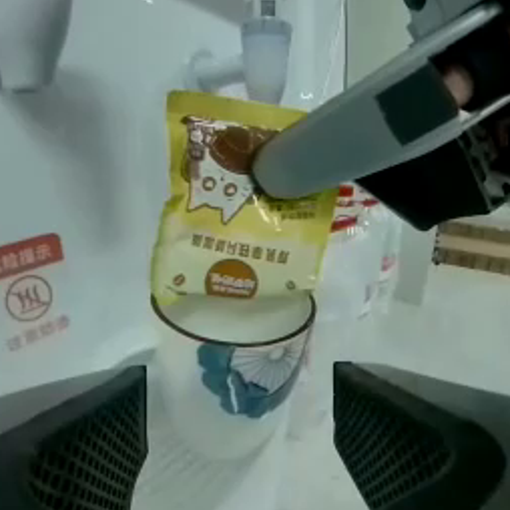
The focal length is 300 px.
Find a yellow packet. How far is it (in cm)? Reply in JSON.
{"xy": [227, 241], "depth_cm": 13.7}
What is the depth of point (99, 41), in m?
0.119
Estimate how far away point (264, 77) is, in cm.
13.8
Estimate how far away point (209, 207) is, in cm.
13.5
